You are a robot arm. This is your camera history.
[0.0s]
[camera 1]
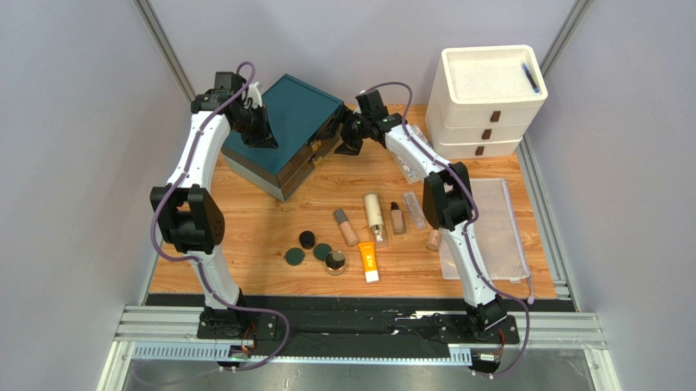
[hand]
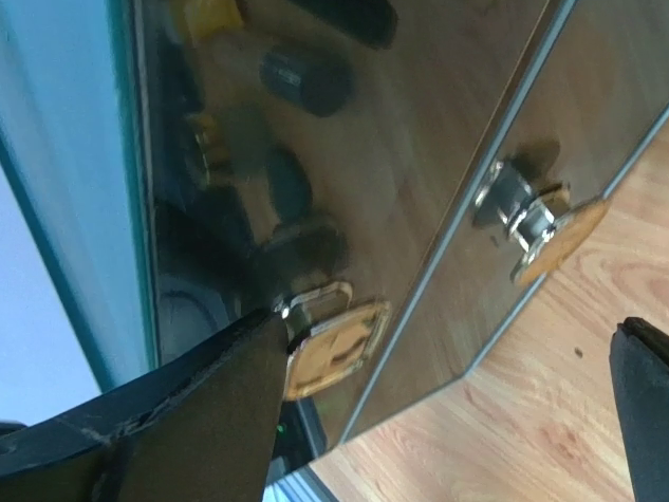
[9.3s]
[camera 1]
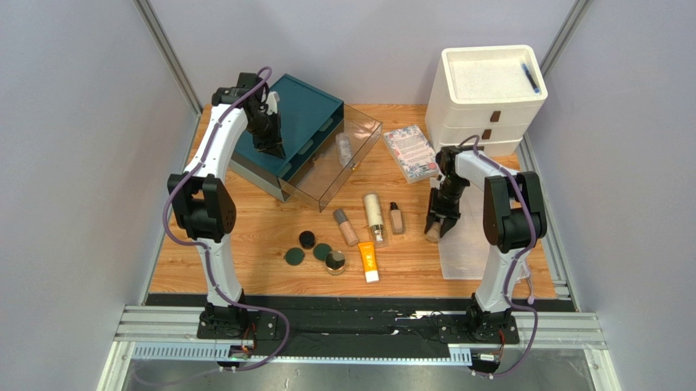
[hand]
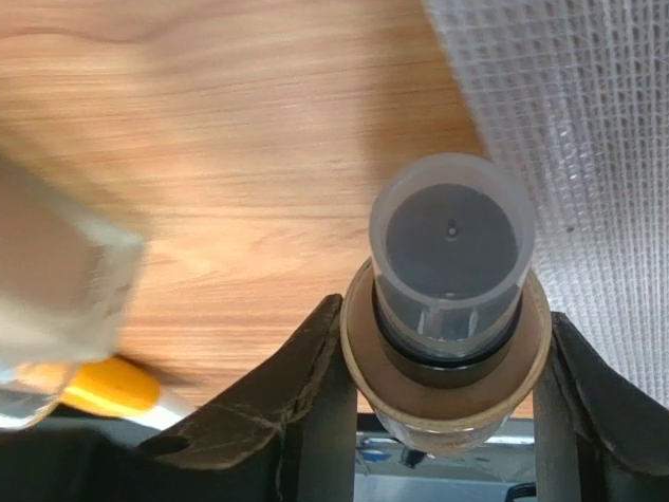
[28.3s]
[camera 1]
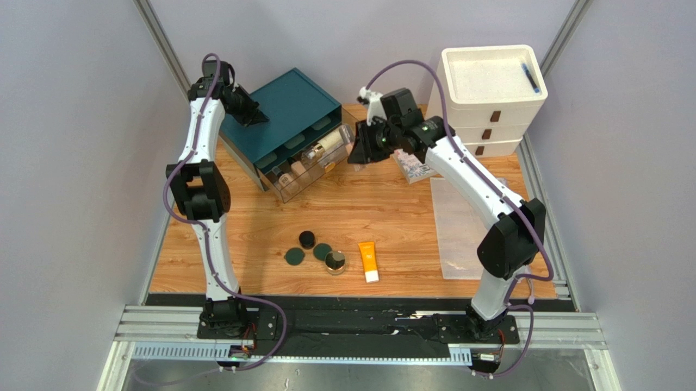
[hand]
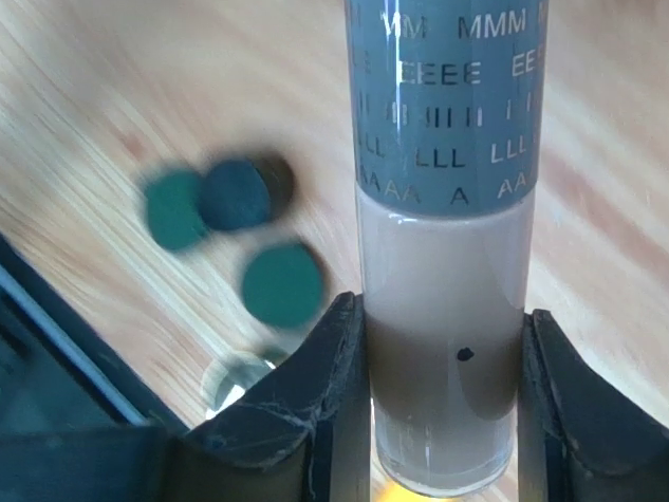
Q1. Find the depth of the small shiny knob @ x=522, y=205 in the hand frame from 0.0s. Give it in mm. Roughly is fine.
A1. 195 mm

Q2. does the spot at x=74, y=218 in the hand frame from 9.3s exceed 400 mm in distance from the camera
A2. no

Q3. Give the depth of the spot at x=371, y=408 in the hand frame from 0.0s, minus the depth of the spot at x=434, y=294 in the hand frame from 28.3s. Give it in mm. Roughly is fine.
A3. 166 mm

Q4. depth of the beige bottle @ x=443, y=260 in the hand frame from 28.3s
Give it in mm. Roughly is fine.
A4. 108 mm

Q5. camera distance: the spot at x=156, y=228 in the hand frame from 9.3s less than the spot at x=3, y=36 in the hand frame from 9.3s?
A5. no

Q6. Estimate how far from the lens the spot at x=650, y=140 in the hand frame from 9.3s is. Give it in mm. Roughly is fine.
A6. 111 mm

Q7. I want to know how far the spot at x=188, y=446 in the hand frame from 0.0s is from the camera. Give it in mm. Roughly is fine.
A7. 99 mm

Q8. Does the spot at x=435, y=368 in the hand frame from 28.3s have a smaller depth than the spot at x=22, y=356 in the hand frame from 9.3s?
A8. yes

